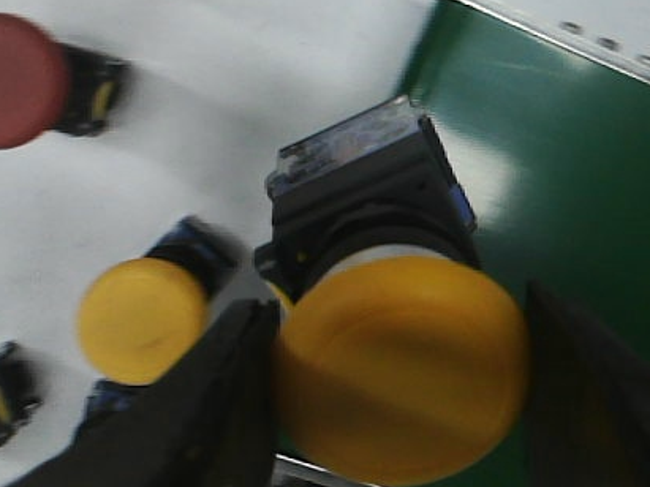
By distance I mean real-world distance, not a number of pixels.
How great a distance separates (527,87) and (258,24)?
0.379 ft

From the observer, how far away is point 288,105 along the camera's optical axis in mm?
304

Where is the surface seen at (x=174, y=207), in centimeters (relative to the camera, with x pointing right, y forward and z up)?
(-5.8, 31.0, 1.4)

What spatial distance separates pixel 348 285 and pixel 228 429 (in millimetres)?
28

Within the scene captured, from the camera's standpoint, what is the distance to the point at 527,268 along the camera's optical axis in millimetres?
244

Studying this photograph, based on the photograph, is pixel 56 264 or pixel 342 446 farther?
pixel 56 264

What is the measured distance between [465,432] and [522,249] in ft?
0.451

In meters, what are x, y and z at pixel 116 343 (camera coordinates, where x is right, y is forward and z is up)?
(-0.062, 0.242, -0.029)

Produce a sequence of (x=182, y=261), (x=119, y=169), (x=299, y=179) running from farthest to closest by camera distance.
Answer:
(x=119, y=169)
(x=182, y=261)
(x=299, y=179)

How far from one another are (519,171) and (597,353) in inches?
5.80

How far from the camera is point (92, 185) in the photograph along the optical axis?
0.308 metres

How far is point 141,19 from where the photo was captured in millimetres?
297

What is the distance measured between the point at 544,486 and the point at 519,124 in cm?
14.5

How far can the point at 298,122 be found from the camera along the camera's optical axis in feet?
1.001

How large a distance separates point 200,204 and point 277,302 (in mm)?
188

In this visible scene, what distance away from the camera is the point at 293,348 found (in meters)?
0.114

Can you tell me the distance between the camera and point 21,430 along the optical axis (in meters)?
0.326

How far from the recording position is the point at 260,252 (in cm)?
16.3

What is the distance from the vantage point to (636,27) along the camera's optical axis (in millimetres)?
299

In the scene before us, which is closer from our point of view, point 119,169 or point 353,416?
point 353,416

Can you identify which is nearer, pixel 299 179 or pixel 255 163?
pixel 299 179

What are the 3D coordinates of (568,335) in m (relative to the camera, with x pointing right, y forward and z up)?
(0.033, 0.104, -0.013)

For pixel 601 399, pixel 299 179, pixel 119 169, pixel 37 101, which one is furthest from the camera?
pixel 119 169
